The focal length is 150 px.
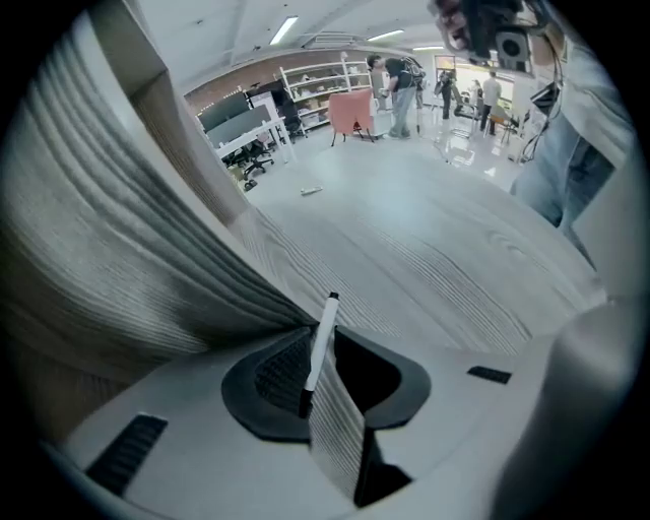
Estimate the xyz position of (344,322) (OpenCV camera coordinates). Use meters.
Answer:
(0.017, 0.053, 0.115)

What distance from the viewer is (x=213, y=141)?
133.5 cm

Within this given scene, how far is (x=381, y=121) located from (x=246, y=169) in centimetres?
257.9

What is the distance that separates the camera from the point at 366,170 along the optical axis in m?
0.25

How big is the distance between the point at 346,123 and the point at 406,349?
2664 mm

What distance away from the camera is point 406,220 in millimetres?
160

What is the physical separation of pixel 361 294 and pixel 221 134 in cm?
228.5

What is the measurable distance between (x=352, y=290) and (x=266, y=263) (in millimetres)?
104

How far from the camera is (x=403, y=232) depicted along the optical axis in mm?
152

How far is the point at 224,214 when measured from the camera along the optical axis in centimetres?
26.0

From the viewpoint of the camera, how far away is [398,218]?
0.538ft

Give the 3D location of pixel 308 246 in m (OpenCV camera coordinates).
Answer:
(-0.017, -0.011, 0.174)

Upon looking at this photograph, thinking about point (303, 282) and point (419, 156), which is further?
point (419, 156)

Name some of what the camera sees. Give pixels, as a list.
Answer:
- thin white pen [322, 334]

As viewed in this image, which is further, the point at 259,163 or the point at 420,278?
the point at 259,163

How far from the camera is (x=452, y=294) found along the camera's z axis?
10.4 centimetres

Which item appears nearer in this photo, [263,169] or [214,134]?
[214,134]

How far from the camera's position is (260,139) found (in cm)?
212.9
